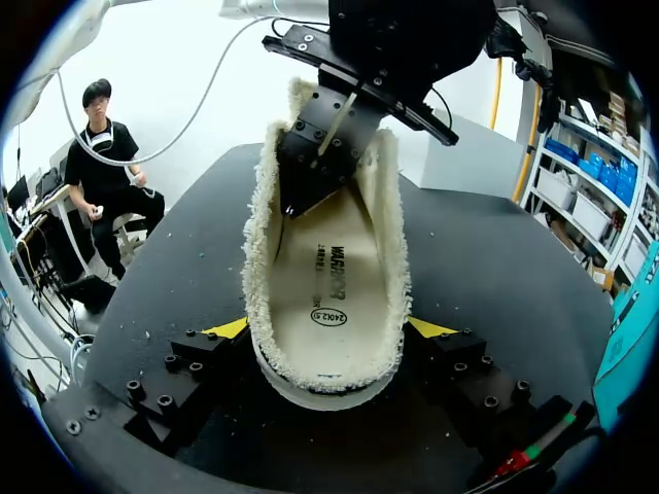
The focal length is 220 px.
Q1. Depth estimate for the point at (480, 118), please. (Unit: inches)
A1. around 48.6 in

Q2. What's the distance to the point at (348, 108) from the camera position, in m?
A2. around 0.108 m

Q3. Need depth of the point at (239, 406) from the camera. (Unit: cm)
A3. around 7.8 cm

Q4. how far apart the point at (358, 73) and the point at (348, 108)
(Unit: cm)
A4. around 2.3 cm

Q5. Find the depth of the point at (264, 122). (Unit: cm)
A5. around 123.2 cm

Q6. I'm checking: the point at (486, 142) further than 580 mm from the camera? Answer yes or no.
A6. no

